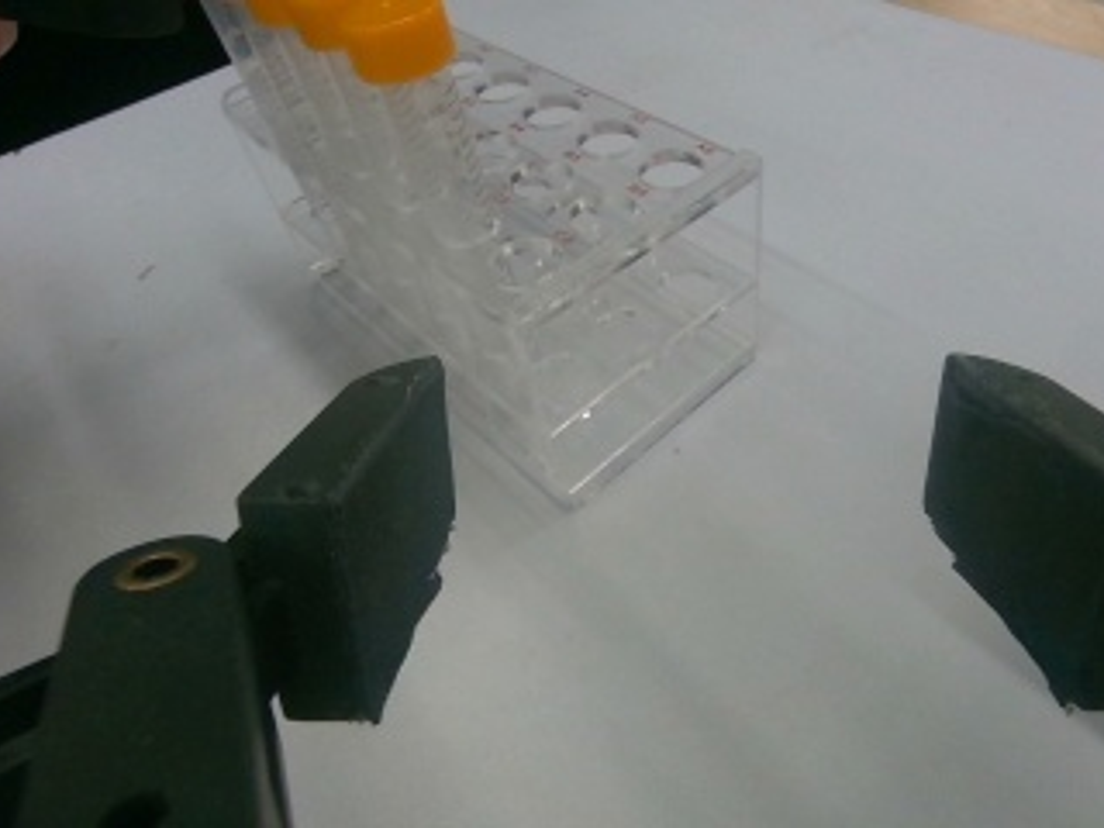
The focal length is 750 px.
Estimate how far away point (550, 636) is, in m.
0.187
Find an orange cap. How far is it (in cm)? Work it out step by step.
Location: (381, 50)
Edge pixels: (346, 41), (453, 41)
Apparent size = 453 − 346 = 107 px
True size ≈ 2.1 cm
Depth = focal length × true size / apparent size = 750 × 2.1 / 107 = 14.7 cm
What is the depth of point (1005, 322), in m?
0.239
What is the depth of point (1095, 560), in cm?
7.5
